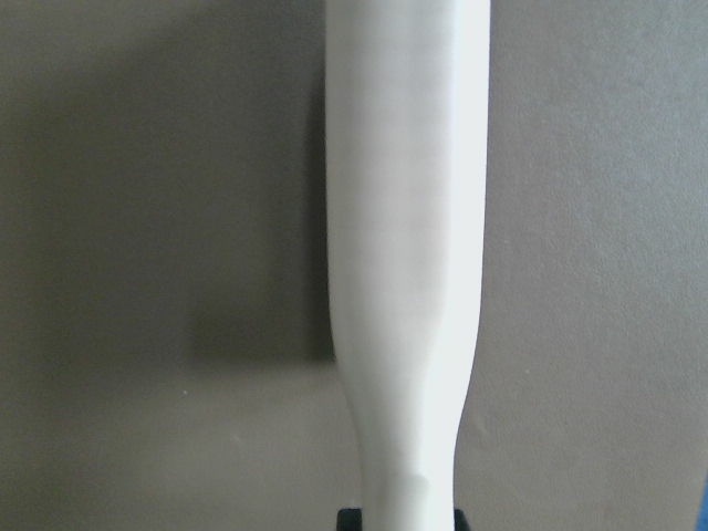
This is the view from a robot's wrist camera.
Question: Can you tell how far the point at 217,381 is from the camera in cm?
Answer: Around 19.0 cm.

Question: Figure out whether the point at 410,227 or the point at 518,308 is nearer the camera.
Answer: The point at 410,227 is in front.

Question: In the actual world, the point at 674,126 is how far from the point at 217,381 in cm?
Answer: Close to 19.0 cm.

